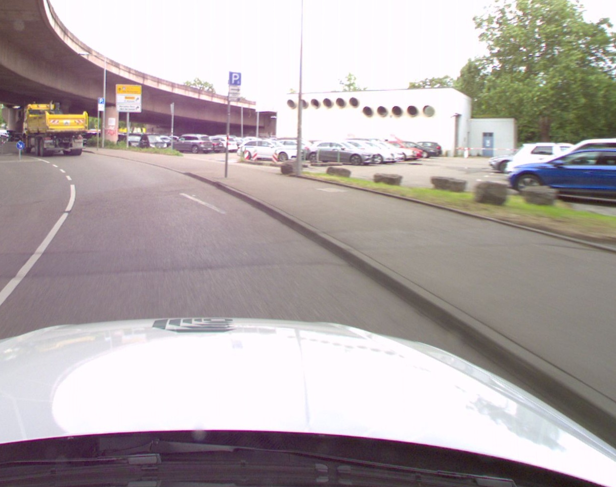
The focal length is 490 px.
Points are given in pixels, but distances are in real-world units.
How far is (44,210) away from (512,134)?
59.7 meters

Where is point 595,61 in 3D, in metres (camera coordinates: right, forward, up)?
(29.95, 58.85, 19.78)

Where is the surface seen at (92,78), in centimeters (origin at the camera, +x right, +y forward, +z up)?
(-2157, 4427, 1583)

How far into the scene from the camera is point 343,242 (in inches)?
257

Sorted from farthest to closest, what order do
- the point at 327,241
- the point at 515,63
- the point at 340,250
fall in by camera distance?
1. the point at 515,63
2. the point at 327,241
3. the point at 340,250

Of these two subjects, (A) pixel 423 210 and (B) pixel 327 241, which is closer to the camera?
(B) pixel 327 241

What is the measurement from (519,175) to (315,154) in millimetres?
15670

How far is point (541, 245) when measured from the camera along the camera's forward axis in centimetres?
690

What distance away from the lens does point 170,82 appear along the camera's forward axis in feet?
176

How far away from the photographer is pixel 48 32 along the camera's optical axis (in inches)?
1115

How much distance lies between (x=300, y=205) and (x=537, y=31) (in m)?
54.6

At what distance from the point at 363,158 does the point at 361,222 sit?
22.9 metres

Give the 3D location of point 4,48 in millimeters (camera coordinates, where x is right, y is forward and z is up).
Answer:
(-21108, 28883, 13004)

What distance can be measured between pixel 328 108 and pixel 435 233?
5094cm

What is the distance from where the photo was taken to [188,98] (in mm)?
59746

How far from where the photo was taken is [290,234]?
765cm

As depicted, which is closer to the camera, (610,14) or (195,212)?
(195,212)

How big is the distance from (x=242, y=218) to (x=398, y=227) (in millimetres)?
2646

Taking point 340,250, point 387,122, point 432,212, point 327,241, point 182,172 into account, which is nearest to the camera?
point 340,250

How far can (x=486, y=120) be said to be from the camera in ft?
202

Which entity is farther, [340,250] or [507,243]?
[507,243]

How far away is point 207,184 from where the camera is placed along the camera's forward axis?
46.1 ft

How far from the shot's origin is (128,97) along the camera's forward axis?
3417 centimetres
